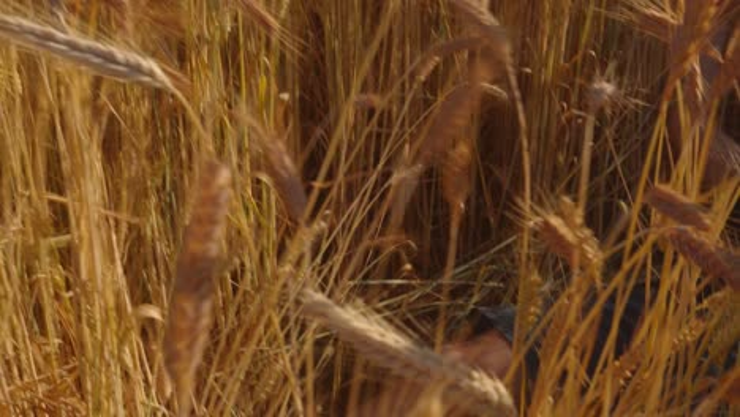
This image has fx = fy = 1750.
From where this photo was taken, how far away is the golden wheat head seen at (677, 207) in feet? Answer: About 4.1 ft.
